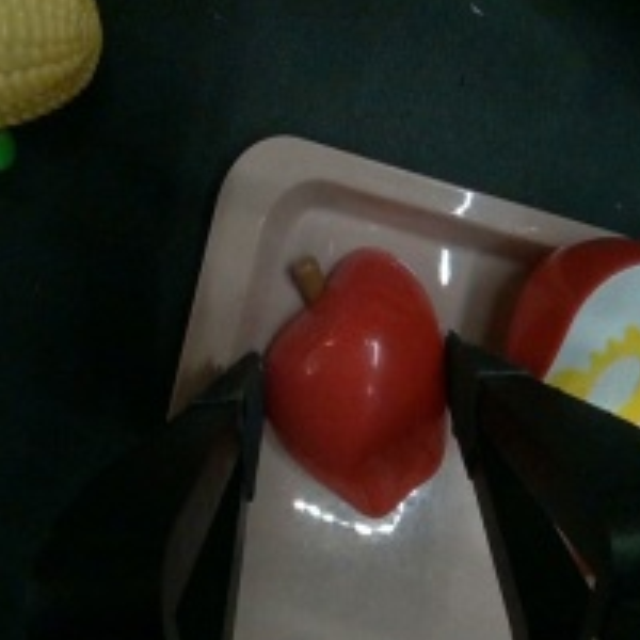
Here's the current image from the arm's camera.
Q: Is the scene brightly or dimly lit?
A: The scene is dimly lit, with a few bright reflections on shiny surfaces.
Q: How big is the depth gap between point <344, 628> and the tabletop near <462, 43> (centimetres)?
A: 2.6
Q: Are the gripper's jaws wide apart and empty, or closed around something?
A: The jaws are closed around a red object.
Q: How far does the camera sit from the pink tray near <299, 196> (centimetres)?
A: 12.4
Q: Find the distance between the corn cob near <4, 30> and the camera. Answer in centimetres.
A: 9.6
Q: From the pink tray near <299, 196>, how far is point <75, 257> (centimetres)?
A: 5.7
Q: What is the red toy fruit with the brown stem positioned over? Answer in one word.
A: Tray
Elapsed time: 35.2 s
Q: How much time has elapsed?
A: The elapsed time is 35.2 s.
